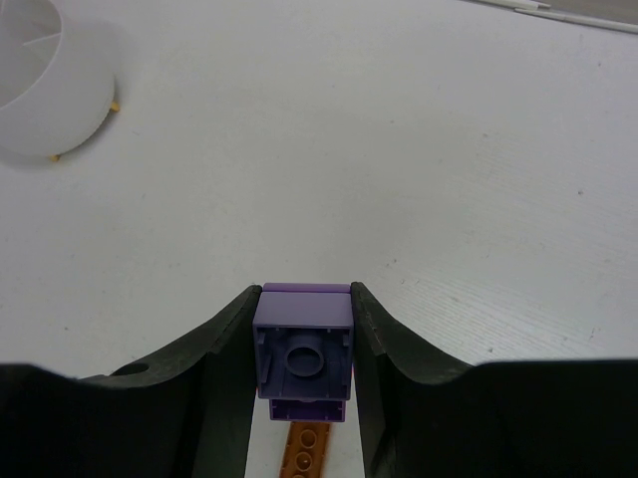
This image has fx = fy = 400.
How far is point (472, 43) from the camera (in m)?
0.40
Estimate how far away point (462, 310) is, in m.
0.32
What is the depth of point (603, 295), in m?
0.30
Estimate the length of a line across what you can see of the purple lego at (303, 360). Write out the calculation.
Actual size ≈ 5.0 cm
Edges: (303, 284), (303, 420)
Size in pixels = 420 - 284 = 136 px
